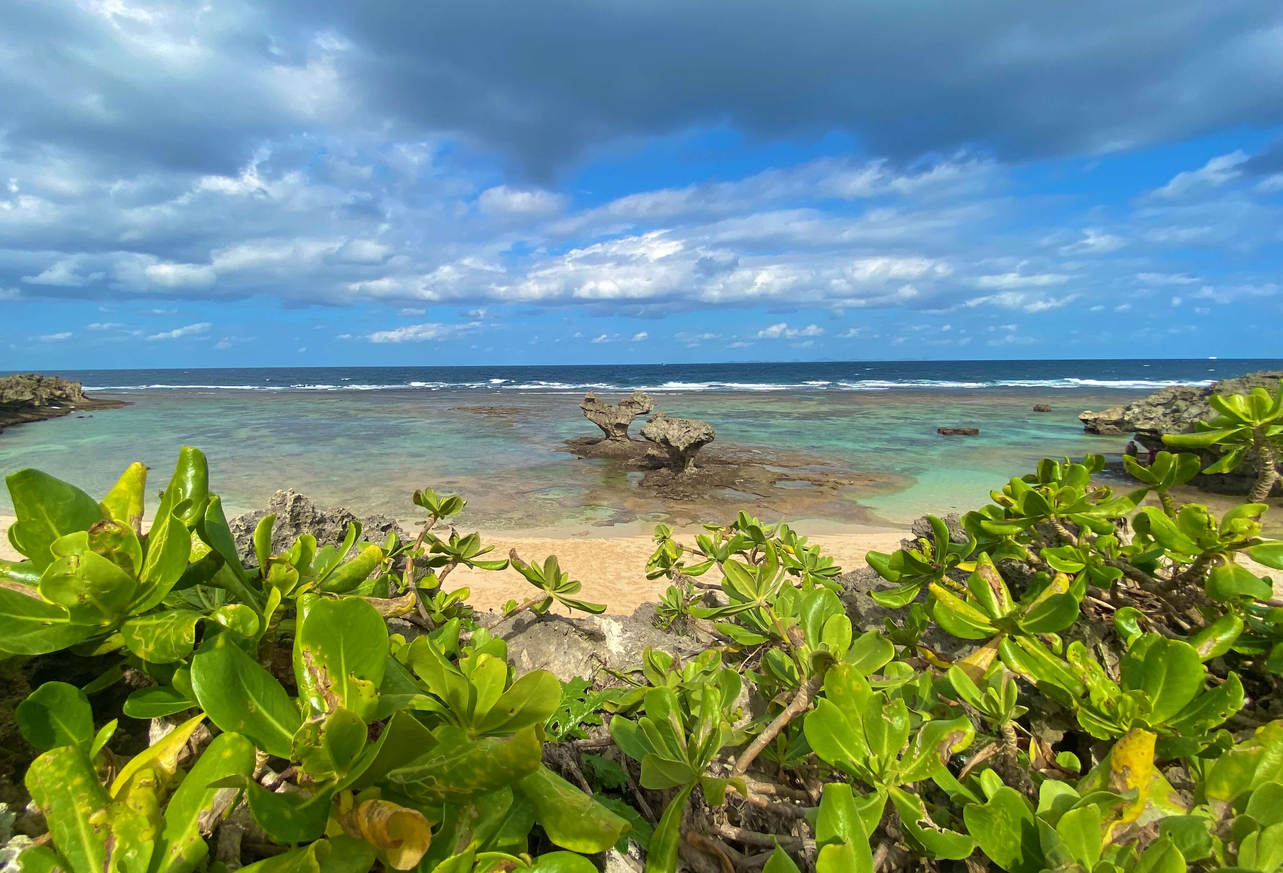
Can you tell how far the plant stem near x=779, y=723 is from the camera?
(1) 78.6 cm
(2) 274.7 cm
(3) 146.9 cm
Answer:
1
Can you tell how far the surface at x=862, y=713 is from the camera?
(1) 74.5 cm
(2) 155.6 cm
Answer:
1
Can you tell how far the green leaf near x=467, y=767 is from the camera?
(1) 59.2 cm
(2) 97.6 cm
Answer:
1
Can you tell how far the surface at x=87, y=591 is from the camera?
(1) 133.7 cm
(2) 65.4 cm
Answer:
2
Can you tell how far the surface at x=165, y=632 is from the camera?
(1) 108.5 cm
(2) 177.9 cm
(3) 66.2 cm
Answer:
3
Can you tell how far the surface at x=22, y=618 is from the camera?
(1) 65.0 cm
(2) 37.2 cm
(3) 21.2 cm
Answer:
1
